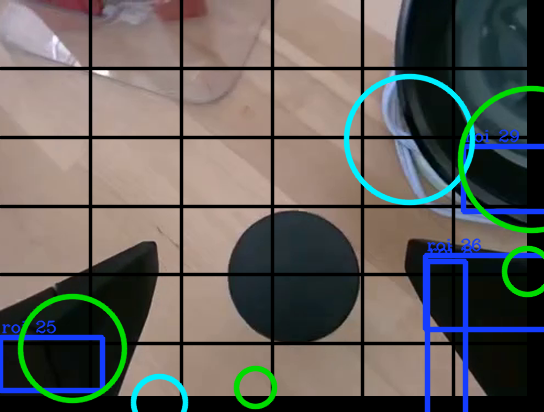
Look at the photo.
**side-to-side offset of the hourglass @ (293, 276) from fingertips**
3 mm right

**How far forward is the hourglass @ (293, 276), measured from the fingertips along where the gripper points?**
around 11 mm

